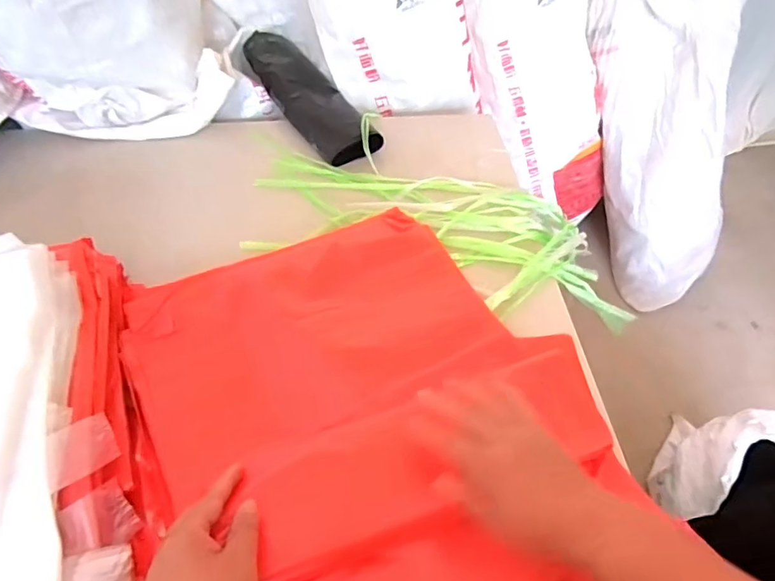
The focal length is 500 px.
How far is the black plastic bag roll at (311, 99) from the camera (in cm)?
81.7
